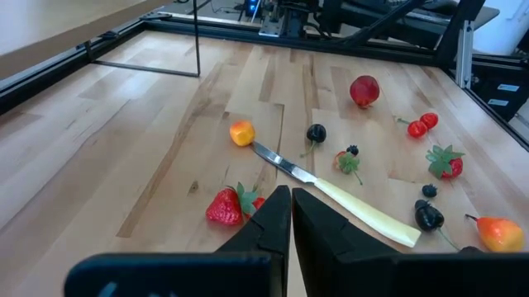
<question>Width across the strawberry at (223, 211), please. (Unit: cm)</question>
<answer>Approximately 3 cm.</answer>
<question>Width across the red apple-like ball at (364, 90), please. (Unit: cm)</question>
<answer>Approximately 5 cm.</answer>
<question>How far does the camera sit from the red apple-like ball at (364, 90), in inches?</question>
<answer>Approximately 17 in.</answer>
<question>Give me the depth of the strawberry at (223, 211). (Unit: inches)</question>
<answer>9 in.</answer>
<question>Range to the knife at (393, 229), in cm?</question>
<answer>The camera is 25 cm from the knife at (393, 229).</answer>
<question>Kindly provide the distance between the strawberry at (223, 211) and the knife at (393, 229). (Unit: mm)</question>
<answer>approx 157 mm</answer>
